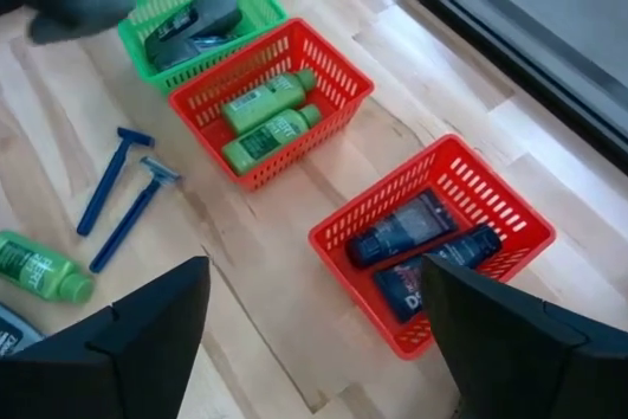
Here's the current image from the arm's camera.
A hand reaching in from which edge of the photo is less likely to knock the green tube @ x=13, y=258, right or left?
right

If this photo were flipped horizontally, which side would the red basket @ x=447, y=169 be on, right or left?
left

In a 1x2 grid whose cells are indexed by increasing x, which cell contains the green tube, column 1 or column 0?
column 0

